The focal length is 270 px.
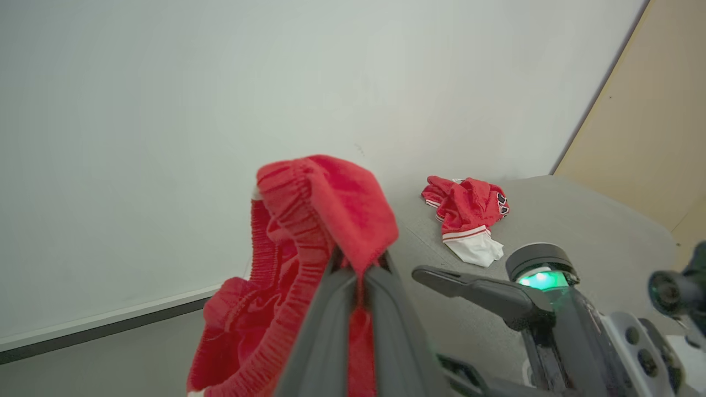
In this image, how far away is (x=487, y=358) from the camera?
1.557 ft

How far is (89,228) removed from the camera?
470 mm

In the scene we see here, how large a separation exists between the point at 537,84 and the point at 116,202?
1312 millimetres

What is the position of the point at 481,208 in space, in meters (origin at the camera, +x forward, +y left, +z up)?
(0.619, -0.295, 0.006)

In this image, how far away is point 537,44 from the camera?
870mm

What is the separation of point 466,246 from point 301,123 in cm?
44.3

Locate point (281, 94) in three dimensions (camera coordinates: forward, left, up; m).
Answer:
(0.538, 0.145, 0.234)

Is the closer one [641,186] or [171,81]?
[171,81]

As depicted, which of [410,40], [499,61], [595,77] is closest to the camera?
[410,40]

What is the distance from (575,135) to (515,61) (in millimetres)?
816

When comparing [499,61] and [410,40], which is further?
[499,61]

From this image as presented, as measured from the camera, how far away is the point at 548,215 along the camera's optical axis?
0.82 m

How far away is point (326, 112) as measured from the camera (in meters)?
0.61

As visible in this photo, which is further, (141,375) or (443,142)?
(443,142)

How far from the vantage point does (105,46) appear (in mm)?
371

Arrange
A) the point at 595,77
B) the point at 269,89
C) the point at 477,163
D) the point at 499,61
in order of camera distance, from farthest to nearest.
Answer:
1. the point at 595,77
2. the point at 477,163
3. the point at 499,61
4. the point at 269,89

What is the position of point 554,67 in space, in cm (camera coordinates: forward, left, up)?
(98.3, -75.5, 54.1)

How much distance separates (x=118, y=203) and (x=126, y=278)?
0.589 feet

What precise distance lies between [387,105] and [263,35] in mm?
330

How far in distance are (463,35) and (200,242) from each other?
0.84 metres

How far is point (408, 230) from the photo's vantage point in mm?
671

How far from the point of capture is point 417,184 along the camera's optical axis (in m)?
0.90

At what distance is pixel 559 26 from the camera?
2.884 feet
